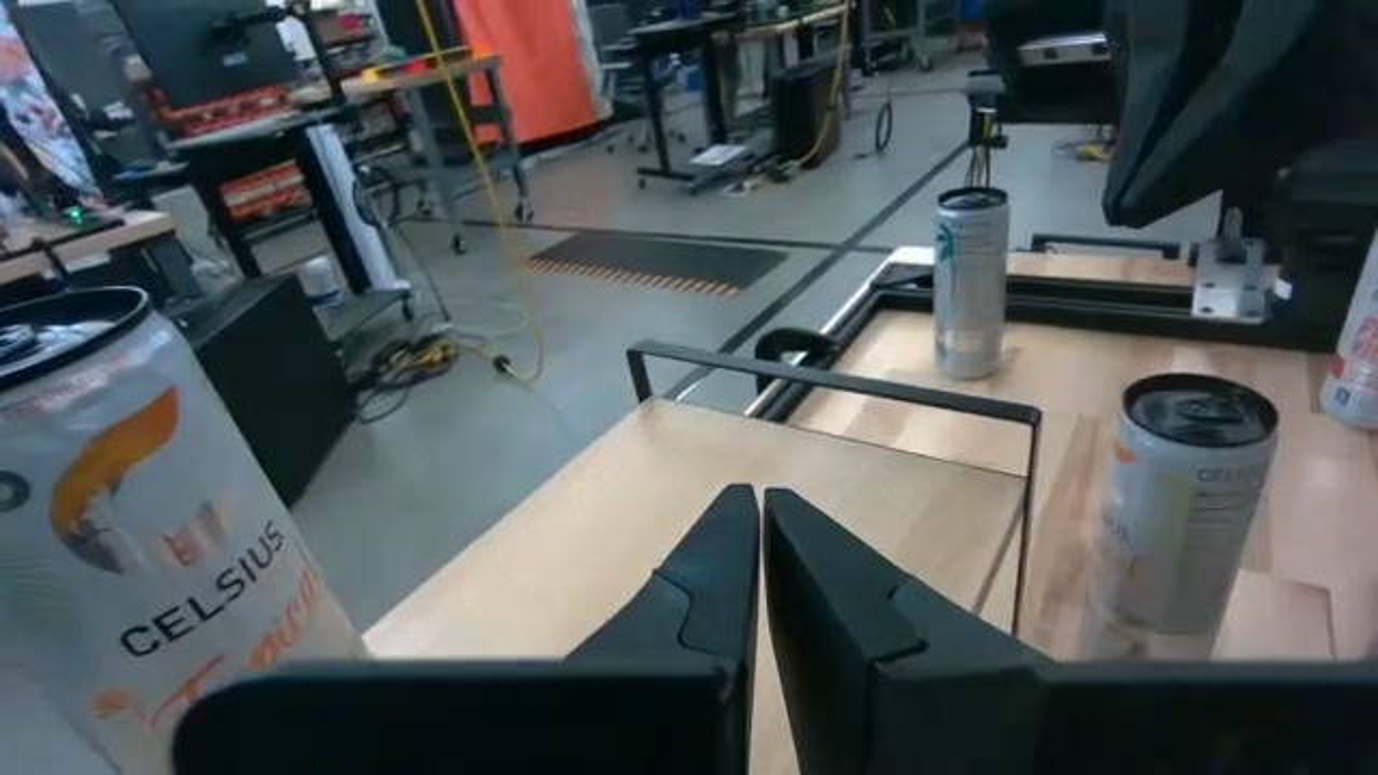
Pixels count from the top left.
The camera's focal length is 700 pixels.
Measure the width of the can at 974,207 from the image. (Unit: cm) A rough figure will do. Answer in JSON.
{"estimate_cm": 5}
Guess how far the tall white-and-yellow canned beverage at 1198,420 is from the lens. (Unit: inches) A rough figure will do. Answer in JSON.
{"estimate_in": 11}
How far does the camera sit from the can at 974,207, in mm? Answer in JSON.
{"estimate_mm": 540}
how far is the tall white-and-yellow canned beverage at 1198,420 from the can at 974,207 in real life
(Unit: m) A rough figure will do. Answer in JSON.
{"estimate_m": 0.30}
